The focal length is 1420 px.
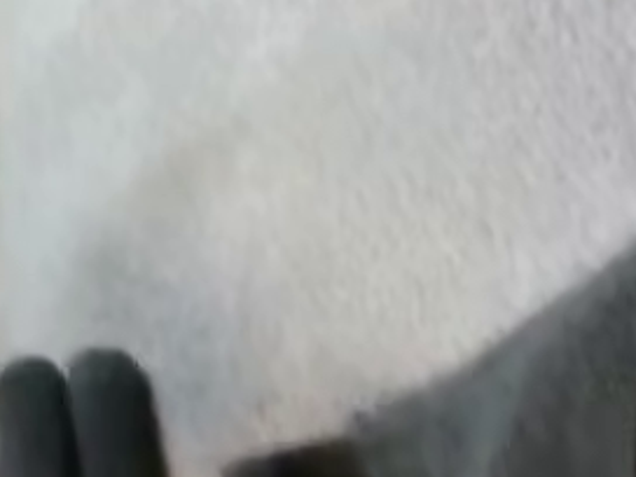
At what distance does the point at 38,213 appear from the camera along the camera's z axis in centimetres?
58.5

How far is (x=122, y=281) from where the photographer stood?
495mm

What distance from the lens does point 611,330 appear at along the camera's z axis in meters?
0.264

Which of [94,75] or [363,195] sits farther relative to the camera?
[94,75]

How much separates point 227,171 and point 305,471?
0.094 meters

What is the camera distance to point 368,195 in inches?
13.49

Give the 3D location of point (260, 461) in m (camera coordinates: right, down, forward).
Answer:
(-0.016, 0.061, 0.396)

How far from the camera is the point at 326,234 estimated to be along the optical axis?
1.184ft

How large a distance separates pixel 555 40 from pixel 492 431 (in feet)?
0.263

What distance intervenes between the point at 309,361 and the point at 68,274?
204 mm

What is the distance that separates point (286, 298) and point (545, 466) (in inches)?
4.55

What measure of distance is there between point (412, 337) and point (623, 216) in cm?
7.6

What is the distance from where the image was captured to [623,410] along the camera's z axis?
26.0cm

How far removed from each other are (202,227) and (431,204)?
0.424ft

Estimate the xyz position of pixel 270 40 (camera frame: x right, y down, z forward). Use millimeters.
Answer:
(-13, -54, 389)

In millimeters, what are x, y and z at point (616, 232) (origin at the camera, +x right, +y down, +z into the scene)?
(53, -1, 263)

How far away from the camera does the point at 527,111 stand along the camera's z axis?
0.939ft

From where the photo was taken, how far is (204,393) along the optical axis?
1.409 ft

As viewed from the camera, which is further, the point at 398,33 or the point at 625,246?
the point at 398,33

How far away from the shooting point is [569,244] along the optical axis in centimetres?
27.5

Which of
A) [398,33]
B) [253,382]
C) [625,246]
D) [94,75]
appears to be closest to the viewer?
[625,246]

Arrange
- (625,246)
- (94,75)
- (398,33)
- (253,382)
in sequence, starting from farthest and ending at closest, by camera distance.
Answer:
(94,75), (253,382), (398,33), (625,246)

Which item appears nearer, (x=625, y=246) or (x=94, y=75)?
(x=625, y=246)
